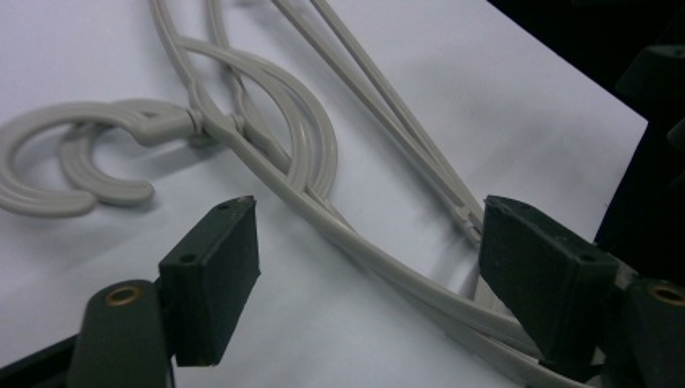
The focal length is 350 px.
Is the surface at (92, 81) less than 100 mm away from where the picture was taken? no
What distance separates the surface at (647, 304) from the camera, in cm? 6.1 cm
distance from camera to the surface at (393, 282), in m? 0.177 m
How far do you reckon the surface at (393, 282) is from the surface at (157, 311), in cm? 13.3 cm
